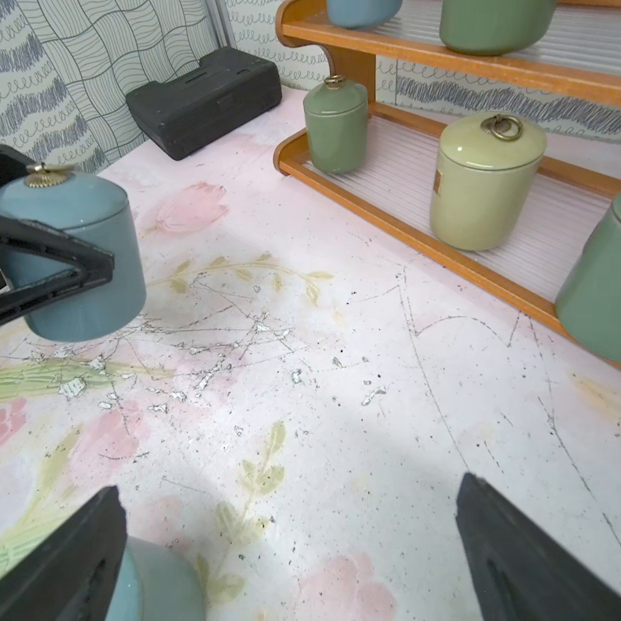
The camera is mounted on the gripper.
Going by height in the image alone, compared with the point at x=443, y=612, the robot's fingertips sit higher.
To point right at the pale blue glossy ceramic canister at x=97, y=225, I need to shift 11 cm to the left and 4 cm up.
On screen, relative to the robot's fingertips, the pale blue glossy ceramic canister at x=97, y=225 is higher.
